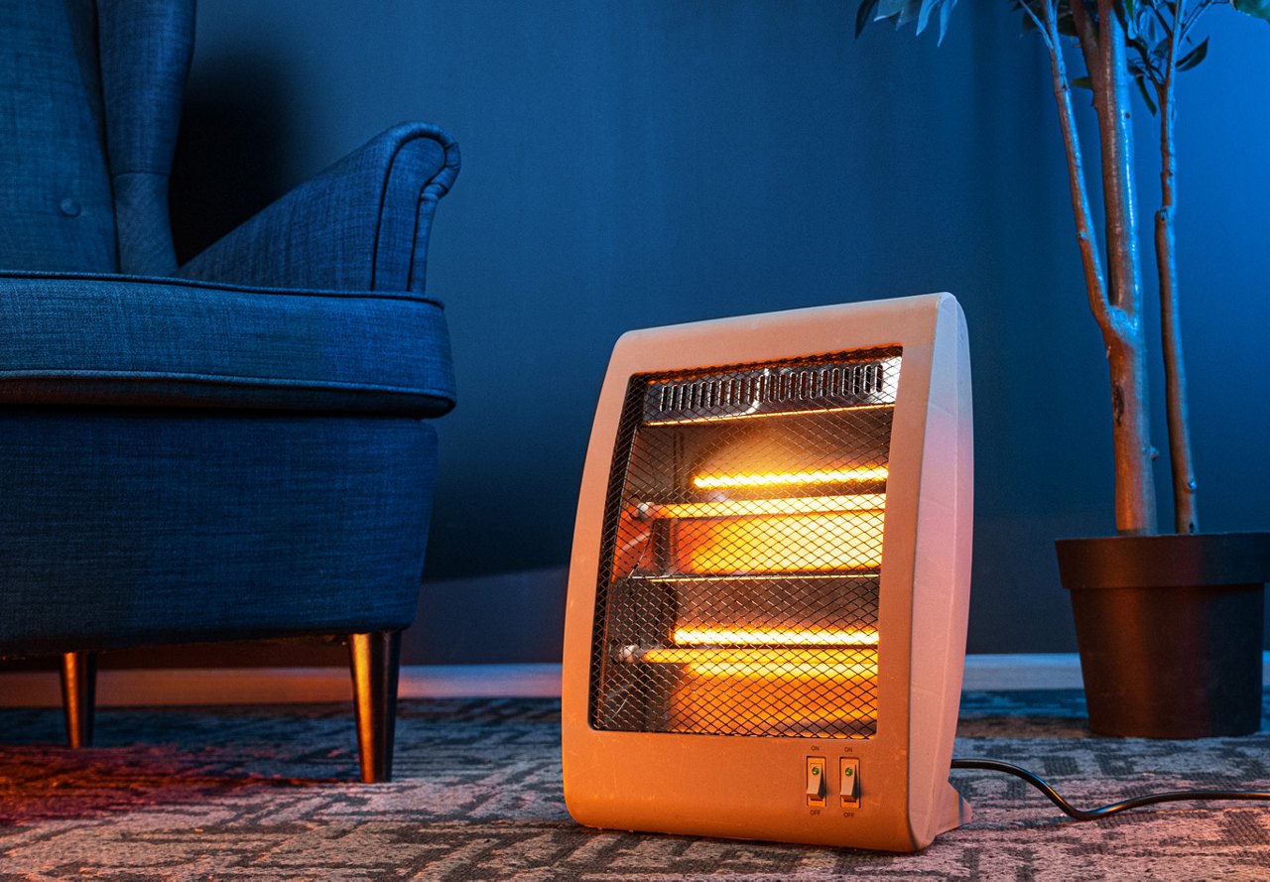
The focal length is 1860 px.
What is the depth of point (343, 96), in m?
2.30
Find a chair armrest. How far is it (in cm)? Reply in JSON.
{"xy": [345, 222], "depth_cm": 155.0}
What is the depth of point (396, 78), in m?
2.28
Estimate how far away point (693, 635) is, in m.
1.32
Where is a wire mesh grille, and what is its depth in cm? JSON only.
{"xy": [747, 550], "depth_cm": 131.9}
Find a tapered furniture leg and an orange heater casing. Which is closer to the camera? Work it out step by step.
Tapered furniture leg: pixel (375, 698), depth ≈ 151.4 cm
Orange heater casing: pixel (775, 578), depth ≈ 129.1 cm
Comparison: 129.1 < 151.4
Closer to the camera: orange heater casing
